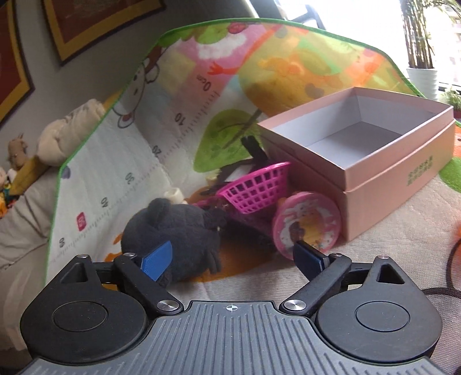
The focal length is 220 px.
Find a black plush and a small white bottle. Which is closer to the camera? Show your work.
Black plush: pixel (175, 230), depth ≈ 16.1 cm
Small white bottle: pixel (175, 196), depth ≈ 27.2 cm
Depths: 16.1 < 27.2
Answer: black plush
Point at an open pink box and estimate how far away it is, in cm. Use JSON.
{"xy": [374, 178], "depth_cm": 13.3}
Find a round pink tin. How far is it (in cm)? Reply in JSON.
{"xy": [306, 228], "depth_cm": 15.0}
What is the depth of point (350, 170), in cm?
12.7
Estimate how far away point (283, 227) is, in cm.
15.0
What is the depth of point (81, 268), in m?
0.08
